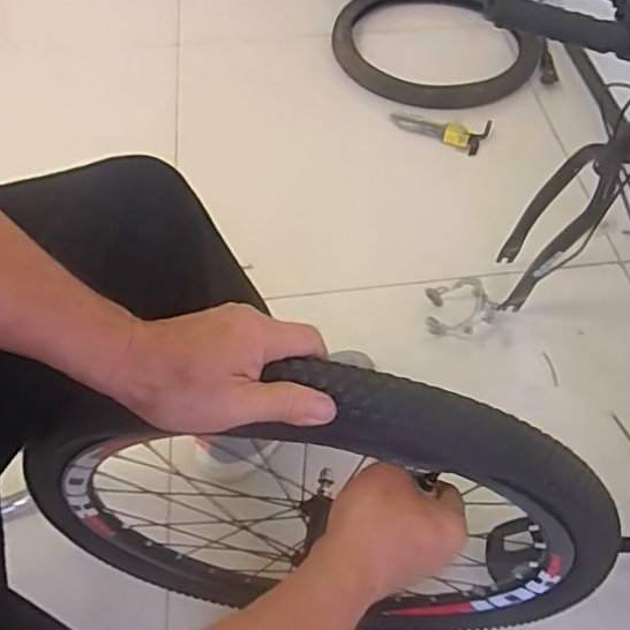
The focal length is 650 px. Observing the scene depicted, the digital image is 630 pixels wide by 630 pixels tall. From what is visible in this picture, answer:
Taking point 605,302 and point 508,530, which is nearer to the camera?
point 508,530

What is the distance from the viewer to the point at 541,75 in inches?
56.81

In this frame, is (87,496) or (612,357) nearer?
(87,496)

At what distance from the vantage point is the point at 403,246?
147.2 centimetres

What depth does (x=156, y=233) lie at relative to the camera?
1.987ft

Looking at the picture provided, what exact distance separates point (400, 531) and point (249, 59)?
60.33 inches

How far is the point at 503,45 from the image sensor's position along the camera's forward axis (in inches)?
60.51

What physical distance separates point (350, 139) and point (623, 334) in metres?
0.809

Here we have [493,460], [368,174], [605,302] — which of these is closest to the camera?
[493,460]

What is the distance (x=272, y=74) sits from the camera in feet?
5.463

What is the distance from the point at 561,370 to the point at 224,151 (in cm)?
106.5

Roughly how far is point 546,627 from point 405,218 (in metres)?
0.889

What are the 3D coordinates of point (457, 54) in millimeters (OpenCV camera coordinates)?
(346, -630, 1557)

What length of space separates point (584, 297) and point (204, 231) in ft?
2.429

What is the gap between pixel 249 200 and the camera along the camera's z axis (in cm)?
169.4

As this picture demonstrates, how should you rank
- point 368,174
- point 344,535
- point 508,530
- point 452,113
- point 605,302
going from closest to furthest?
point 344,535 < point 508,530 < point 605,302 < point 452,113 < point 368,174

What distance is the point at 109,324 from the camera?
388 millimetres

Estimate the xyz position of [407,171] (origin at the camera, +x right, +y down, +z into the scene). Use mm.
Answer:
(205, -316, 1423)

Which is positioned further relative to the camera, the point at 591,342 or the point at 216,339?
the point at 591,342

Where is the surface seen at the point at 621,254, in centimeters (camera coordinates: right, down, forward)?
(56.8, -11.2, 116.9)

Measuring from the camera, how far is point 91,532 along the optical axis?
2.242 ft

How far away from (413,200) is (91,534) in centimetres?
99.7

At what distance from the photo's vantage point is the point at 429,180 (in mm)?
1378
